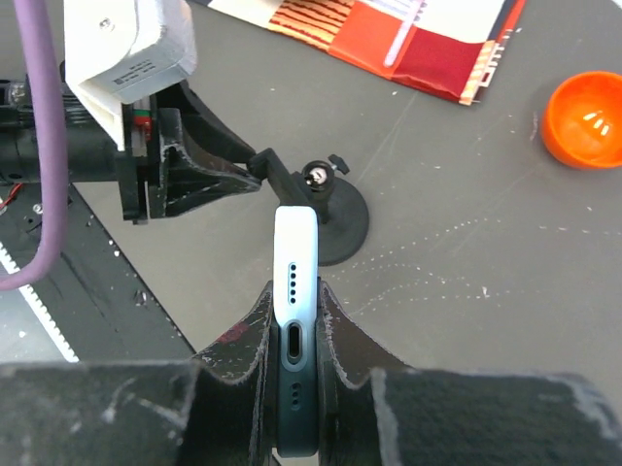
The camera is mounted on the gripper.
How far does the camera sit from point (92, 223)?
49.0 cm

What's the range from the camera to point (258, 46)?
51.7 cm

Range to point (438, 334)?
44.4 cm

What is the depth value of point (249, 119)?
50.1 cm

